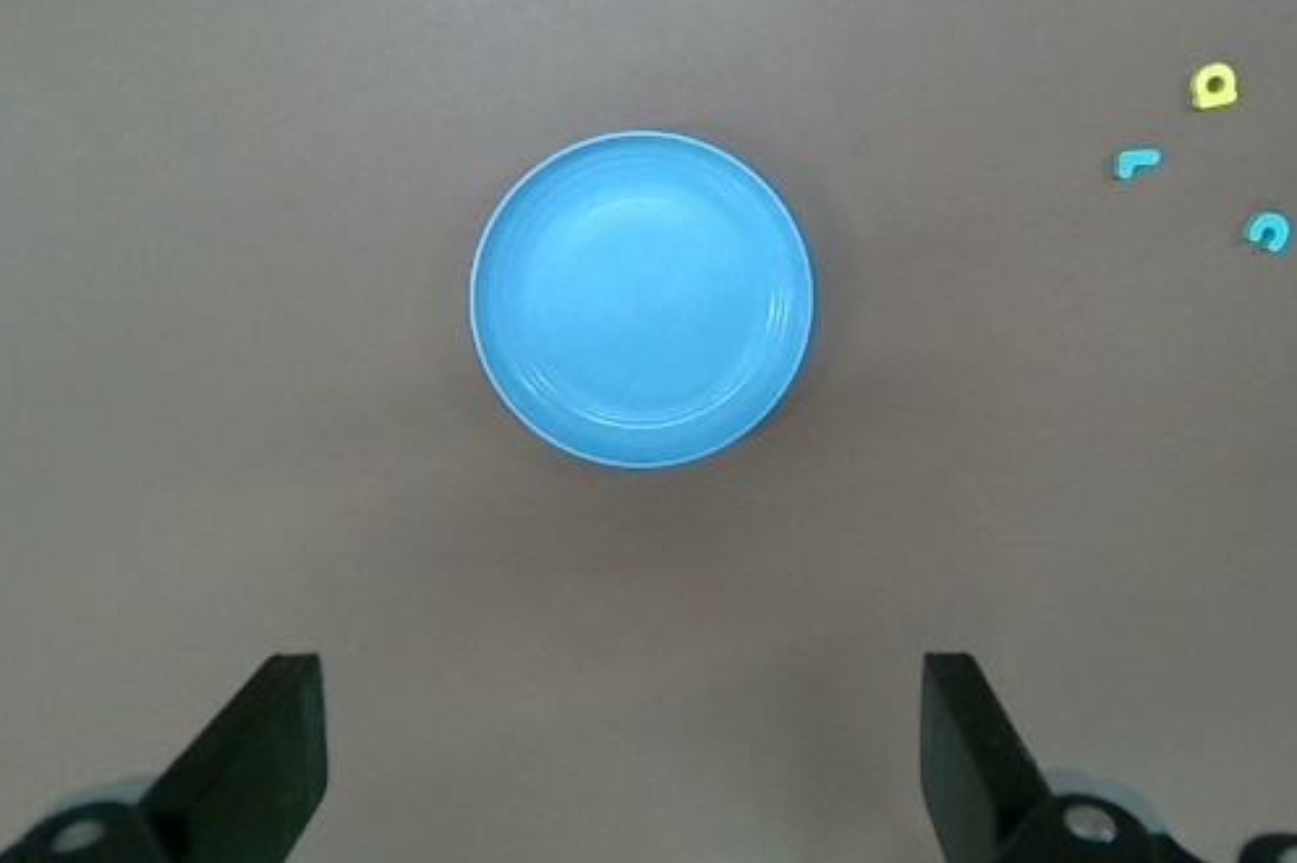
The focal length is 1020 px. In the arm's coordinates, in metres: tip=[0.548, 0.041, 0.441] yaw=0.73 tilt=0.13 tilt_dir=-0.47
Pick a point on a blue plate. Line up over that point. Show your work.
Blue plate: pixel (639, 294)
Spot straight below the gripper: (638, 243)
Gap right in the picture ≈ 0.000 m
Gap up in the picture ≈ -0.030 m
Picture right, in the arm's axes = (cos(yaw), sin(yaw)) = (cos(0.73), sin(0.73)) = (0.745, 0.667)
Picture up, in the arm's axes = (-sin(yaw), cos(yaw)) = (-0.667, 0.745)
Move = gap right × picture right + gap up × picture up = 0.000 × (0.745, 0.667) + (-0.030) × (-0.667, 0.745) = (0.020, -0.022) m
Target = tip + move = (0.548, 0.041) + (0.020, -0.022) = (0.568, 0.019) m
Distance to move = √(0.020² + (-0.022)²) = 0.030 m
Lined up to begin with (within 0.02 m)? 0.030 ≥ 0.02, so no
